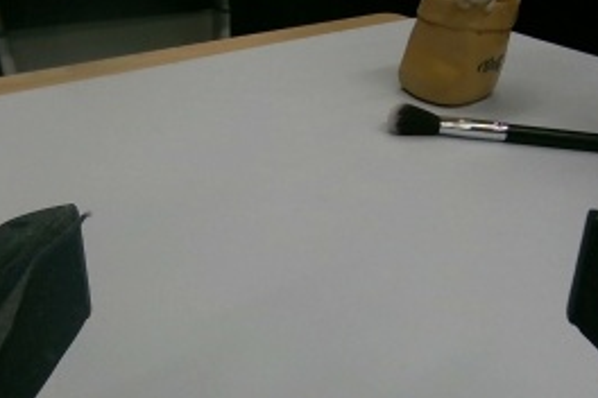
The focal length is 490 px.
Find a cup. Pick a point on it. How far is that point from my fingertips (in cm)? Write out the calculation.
Where the fingertips would meet: at (324, 227), depth ≈ 11.2 cm
Cup: at (458, 46), depth ≈ 35.4 cm
Forward = object depth - fingertip depth = 35.4 - 11.2 = 24.2 cm
Right of the fingertips ≈ 12.0 cm
Down from the fingertips ≈ -11.7 cm
Total distance = √(forward² + right² + down²) = √(24.2² + 12.0² + (-11.7)²) = 29.4 cm
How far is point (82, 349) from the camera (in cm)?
18.2
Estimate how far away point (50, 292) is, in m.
0.07
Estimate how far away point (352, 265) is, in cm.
22.8
